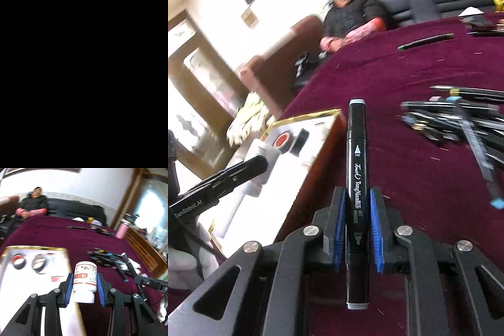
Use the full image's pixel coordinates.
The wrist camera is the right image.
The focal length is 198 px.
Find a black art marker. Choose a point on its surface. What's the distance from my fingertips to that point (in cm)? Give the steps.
Where the fingertips would meet: pixel (357, 199), depth ≈ 12.9 cm
Black art marker: pixel (356, 189), depth ≈ 10.7 cm
Forward = object depth − fingertip depth = 10.7 − 12.9 = -2.2 cm
Right of the fingertips ≈ -0.1 cm
Down from the fingertips ≈ -1.2 cm
Total distance = √(forward² + right² + down²) = √((-2.2)² + (-0.1)² + (-1.2)²) = 2.5 cm
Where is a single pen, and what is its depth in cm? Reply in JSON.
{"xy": [424, 41], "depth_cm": 41.7}
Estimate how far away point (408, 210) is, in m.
0.200
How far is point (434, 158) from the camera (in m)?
0.225
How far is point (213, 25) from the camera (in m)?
2.026
